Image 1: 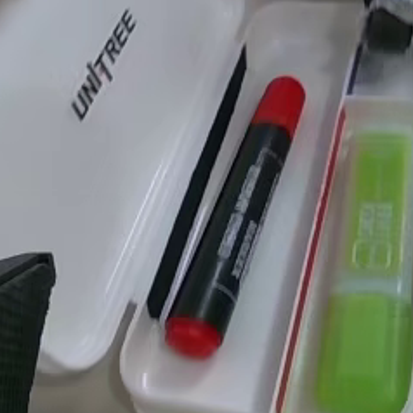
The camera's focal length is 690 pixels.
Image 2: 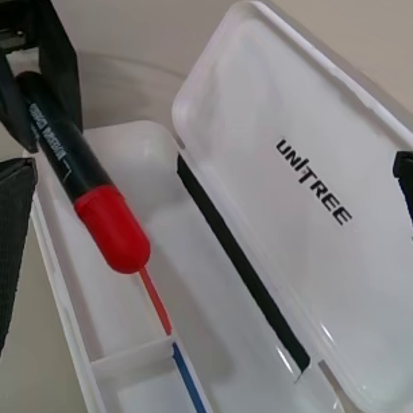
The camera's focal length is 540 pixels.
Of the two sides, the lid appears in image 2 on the right.
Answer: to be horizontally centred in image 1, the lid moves right.
